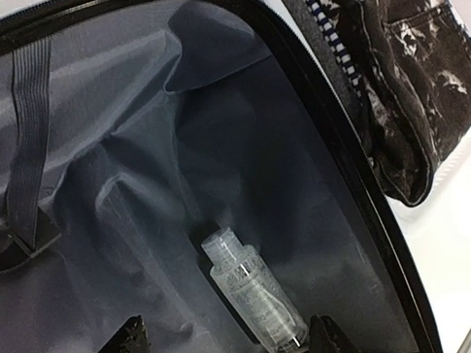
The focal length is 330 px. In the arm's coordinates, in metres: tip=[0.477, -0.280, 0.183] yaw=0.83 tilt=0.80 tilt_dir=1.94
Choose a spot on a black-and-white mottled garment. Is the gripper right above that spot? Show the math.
Black-and-white mottled garment: pixel (417, 57)
Where the gripper would land: (147, 284)
Gap right in the image ≈ 0.209 m
Gap up in the image ≈ 0.189 m
Image right, in the arm's axes = (cos(yaw), sin(yaw)) = (cos(0.83), sin(0.83)) = (0.675, 0.738)
Image up, in the arm's axes = (-sin(yaw), cos(yaw)) = (-0.738, 0.675)
Move = gap right × image right + gap up × image up = 0.209 × (0.675, 0.738) + 0.189 × (-0.738, 0.675) = (0.002, 0.282) m
Goal = tip + move = (0.477, -0.280) + (0.002, 0.282) = (0.479, 0.002) m
Length of the move = √(0.002² + 0.282²) = 0.282 m
Lined up (within 0.02 m)? 0.282 ≥ 0.02, so no
